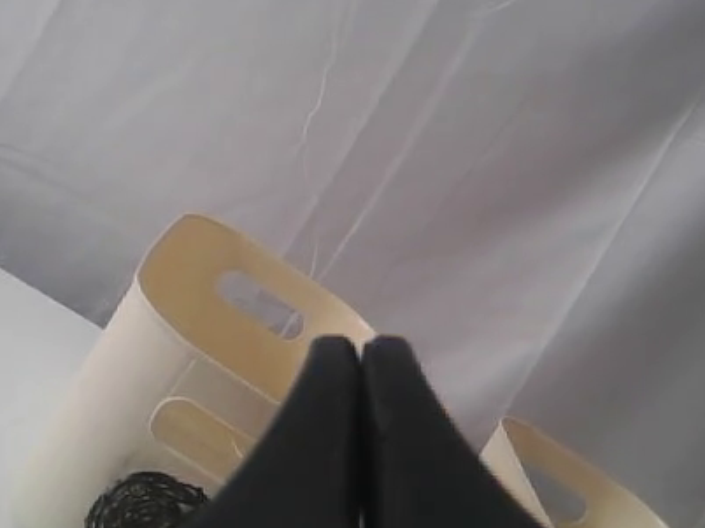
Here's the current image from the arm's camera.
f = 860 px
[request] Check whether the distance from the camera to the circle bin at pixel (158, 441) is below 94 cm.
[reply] yes
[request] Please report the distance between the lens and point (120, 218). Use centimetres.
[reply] I'd estimate 76.7 cm.
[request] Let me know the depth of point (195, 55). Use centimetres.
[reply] 72.9 cm.
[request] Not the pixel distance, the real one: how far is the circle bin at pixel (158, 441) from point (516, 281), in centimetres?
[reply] About 45.6 cm.
